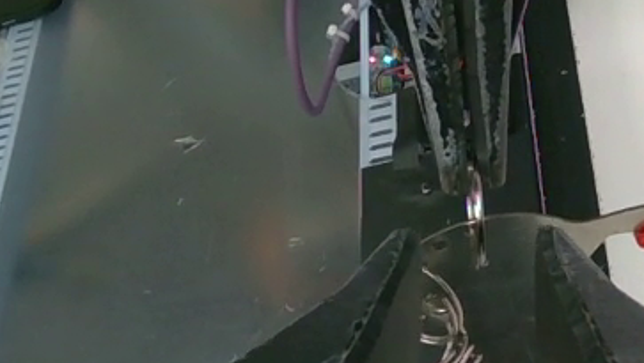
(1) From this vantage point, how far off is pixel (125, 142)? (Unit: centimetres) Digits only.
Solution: 68.3
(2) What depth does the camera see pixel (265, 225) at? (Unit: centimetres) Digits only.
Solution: 58.0
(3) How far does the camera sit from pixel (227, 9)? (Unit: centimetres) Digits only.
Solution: 69.2
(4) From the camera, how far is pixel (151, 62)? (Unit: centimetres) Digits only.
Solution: 70.7
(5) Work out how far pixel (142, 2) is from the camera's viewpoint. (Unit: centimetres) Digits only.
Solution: 74.7
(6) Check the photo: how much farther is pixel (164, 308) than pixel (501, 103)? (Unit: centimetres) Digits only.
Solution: 45.1
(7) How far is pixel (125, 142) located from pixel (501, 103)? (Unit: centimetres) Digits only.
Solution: 57.4
